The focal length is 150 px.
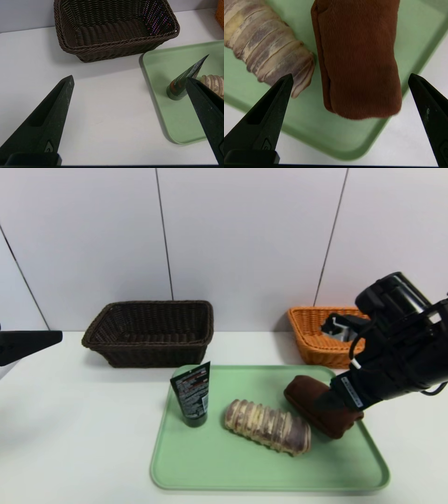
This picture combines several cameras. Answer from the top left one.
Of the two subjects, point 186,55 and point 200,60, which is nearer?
point 200,60

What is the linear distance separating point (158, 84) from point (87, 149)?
24.2cm

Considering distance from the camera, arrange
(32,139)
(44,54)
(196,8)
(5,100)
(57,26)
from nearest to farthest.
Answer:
(32,139)
(57,26)
(5,100)
(44,54)
(196,8)

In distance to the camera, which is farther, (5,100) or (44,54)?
(44,54)

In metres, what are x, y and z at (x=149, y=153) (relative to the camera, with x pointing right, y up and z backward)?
(0.083, -0.155, -0.328)

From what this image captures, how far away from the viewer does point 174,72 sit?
16.63 inches

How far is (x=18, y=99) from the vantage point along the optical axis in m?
0.385

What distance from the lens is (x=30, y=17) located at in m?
0.456

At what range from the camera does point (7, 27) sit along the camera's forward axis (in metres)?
0.473

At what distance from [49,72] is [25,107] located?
108 millimetres

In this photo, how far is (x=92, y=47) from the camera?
33.6 centimetres

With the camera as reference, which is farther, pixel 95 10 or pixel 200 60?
pixel 95 10

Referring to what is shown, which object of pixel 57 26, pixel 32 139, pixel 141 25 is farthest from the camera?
pixel 141 25

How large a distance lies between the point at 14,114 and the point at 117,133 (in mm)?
249

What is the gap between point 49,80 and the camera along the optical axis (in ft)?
1.345

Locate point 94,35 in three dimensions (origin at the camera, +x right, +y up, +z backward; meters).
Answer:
(-0.053, 0.151, -0.471)

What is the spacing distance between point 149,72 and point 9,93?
375 mm

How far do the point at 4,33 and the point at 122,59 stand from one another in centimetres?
38.0

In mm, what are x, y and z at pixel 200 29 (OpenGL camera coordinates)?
(306, 189, -506)

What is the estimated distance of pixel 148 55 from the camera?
446mm

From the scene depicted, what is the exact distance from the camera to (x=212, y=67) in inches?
16.89

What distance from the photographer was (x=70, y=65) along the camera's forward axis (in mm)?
431

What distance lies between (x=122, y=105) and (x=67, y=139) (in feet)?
0.493
